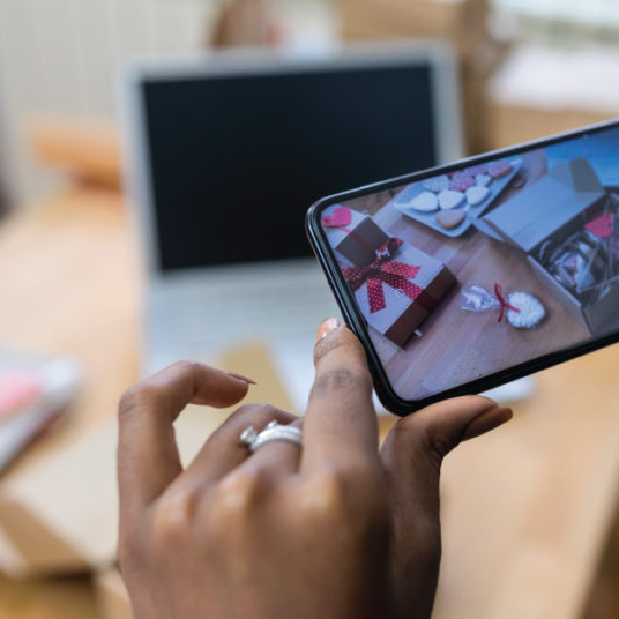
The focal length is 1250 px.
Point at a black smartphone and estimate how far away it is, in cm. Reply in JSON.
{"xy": [531, 253], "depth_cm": 49.6}
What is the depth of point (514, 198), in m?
0.500
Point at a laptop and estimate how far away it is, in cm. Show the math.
Position in the image: (265, 186)
Endpoints: (144, 371), (410, 44)
Apparent size = √((410 − 144)² + (371 − 44)²) = 422 px
Real size ≈ 27.8 cm
Depth = focal length × real size ÷ apparent size = 1250 × 27.8 ÷ 422 = 82.3 cm
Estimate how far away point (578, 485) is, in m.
0.723
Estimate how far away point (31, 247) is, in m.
0.940
